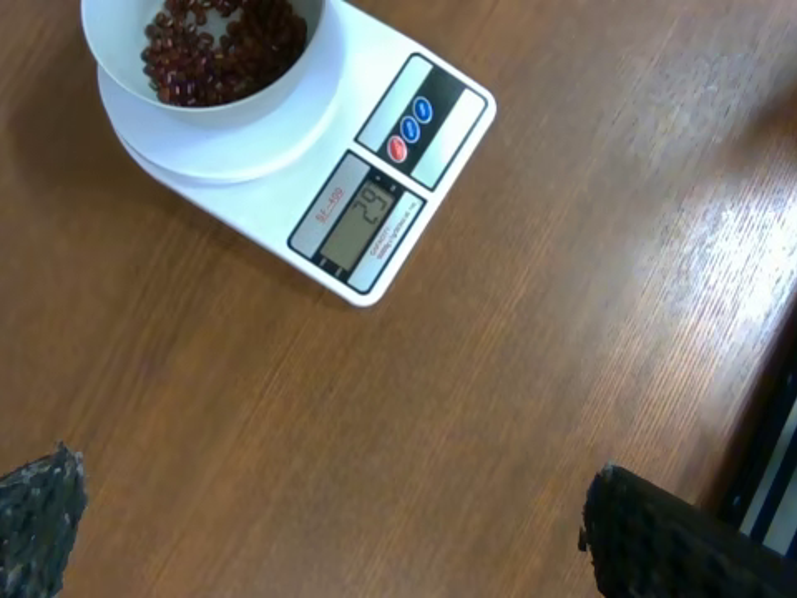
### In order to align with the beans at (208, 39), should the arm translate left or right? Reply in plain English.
To center on the beans at (208, 39), the arm must translate left.

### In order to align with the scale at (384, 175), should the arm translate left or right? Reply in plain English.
To center on the scale at (384, 175), the arm must translate right.

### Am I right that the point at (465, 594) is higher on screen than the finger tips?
No.

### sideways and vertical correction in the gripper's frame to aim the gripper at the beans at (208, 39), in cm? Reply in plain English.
Aligning the claw with the beans at (208, 39) in the gripper frame takes 7.5 centimeters left and 7.1 centimeters up.

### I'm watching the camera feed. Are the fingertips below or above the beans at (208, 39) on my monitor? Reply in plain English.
The fingertips appear below the beans at (208, 39) in the image.

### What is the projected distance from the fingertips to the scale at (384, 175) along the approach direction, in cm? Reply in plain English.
Projected onto the approach axis, the distance from the fingertips to the scale at (384, 175) comes to 24.5 centimeters.

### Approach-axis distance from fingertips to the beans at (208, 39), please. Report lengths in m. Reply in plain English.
Along the tool axis, the beans at (208, 39) sits beyond the tool tip by 0.263 meters.

